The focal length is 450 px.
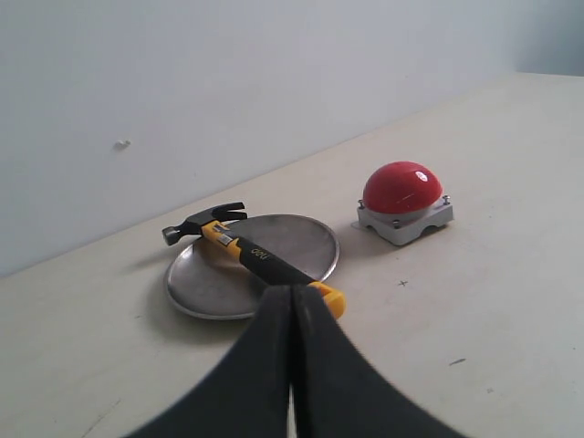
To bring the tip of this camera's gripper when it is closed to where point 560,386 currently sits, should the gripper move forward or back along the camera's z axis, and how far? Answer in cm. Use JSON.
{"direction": "forward", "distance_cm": 20.1}

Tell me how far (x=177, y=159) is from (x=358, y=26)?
1.297ft

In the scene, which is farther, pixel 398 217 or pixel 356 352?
pixel 398 217

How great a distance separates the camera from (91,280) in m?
0.573

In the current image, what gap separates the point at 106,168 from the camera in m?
0.651

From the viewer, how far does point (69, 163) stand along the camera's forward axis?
0.624 metres

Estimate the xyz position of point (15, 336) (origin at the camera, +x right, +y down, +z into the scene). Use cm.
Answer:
(-29.9, 15.0, 49.5)

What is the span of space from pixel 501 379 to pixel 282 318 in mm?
306

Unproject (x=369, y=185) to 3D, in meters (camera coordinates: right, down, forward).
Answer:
(0.094, -0.016, 0.535)

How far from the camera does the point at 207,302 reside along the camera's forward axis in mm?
474

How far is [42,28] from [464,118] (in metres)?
0.705

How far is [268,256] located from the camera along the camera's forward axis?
1.540 feet

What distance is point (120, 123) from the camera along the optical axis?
64.1 centimetres

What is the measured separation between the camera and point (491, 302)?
1.337 feet

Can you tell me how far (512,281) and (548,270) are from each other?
0.039m

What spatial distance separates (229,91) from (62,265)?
35.1 centimetres

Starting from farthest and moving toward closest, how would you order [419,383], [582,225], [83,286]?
[83,286], [582,225], [419,383]

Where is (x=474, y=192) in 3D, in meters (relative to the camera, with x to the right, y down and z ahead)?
(0.243, -0.008, 0.593)

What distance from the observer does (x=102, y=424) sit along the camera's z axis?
0.366 meters

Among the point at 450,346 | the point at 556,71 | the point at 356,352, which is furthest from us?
the point at 556,71

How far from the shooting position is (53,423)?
37.6 centimetres

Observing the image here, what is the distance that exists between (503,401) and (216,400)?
0.318 meters

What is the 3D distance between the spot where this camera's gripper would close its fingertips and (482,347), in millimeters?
302

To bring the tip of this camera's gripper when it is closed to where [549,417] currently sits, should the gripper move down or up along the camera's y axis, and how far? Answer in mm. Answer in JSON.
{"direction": "down", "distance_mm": 114}

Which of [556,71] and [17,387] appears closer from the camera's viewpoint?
[17,387]

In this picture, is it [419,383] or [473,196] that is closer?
[419,383]

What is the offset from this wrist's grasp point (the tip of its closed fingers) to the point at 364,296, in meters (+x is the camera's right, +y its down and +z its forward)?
(0.072, 0.065, 0.327)
